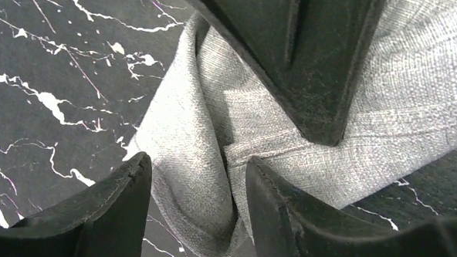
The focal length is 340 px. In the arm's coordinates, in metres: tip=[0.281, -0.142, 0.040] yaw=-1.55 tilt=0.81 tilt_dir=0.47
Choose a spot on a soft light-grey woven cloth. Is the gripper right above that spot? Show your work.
Soft light-grey woven cloth: at (448, 82)
Spot straight below the gripper: (198, 159)
Offset right in the image: about 0.089 m
Offset up in the image: about 0.036 m
Image right, in the arm's axes = (cos(yaw), sin(yaw)) = (cos(-1.55), sin(-1.55)) = (0.021, -1.000)
Image up, in the arm's axes = (-sin(yaw), cos(yaw)) = (1.000, 0.021)
Move = offset right * image right + offset up * image up = 0.089 * (0.021, -1.000) + 0.036 * (1.000, 0.021) = (0.038, -0.088) m
Target = tip + move = (0.281, -0.142) + (0.038, -0.088) = (0.319, -0.230) m
Distance to move = sqrt(0.038^2 + (-0.088)^2) = 0.096 m
Lined up (within 0.02 m)? 0.096 >= 0.02, so no
